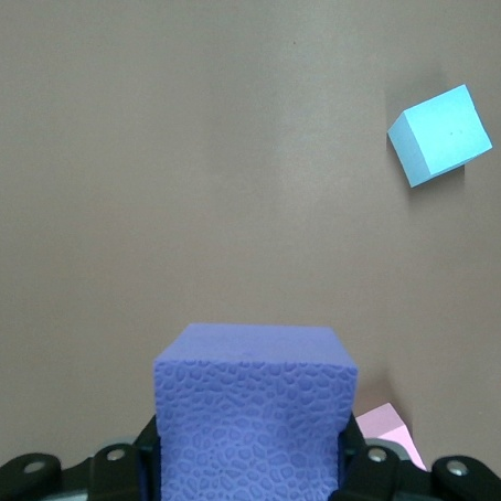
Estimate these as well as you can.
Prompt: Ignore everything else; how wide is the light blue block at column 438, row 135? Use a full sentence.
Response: The light blue block at column 438, row 135 measures 7.5 centimeters across.

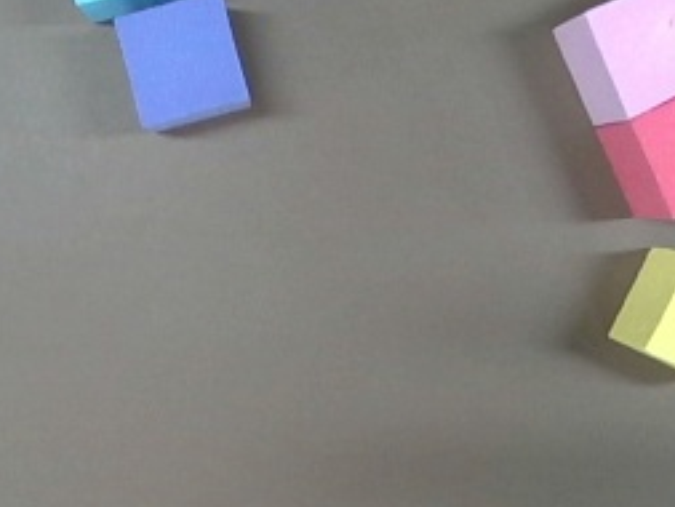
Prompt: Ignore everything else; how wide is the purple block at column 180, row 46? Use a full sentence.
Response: The purple block at column 180, row 46 measures 5.7 centimeters across.

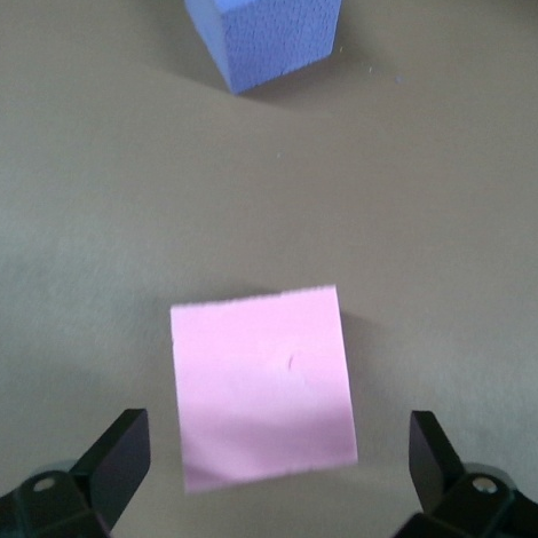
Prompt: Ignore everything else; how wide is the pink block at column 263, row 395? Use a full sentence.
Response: The pink block at column 263, row 395 measures 5.8 centimeters across.

